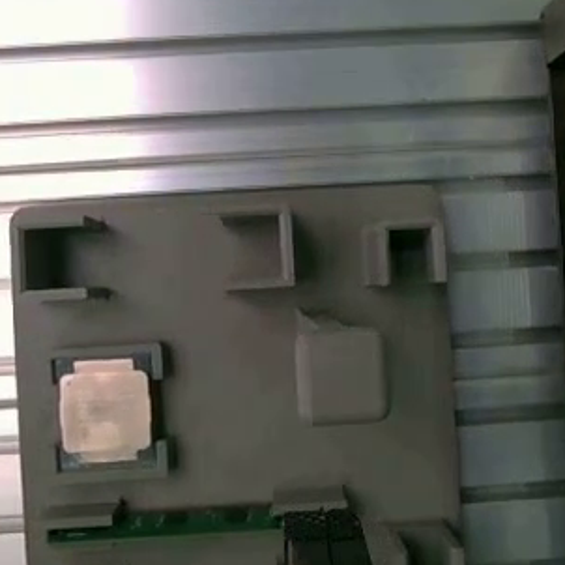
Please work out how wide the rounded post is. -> 0.028 m
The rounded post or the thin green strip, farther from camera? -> the thin green strip
